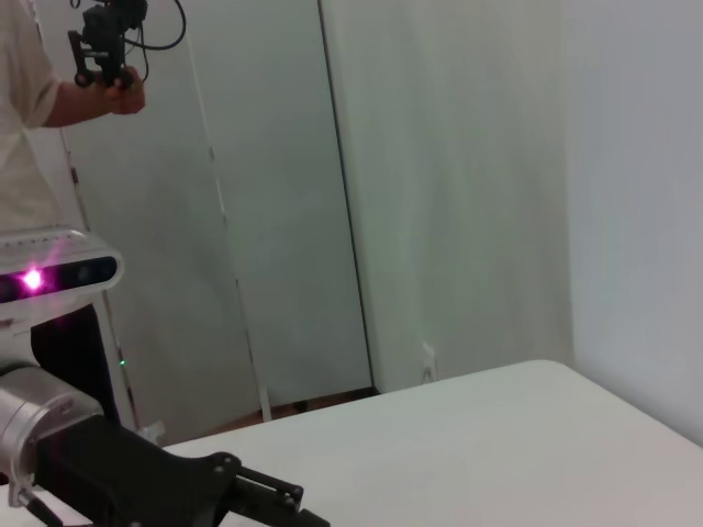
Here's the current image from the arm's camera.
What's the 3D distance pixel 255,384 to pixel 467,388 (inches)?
around 41.0 in
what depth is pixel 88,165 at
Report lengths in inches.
around 58.5 in
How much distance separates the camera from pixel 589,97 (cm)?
around 61.1 cm
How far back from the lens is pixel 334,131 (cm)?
around 151.3 cm
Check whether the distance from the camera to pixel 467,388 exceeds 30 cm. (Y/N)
Y
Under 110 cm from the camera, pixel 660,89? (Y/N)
Y
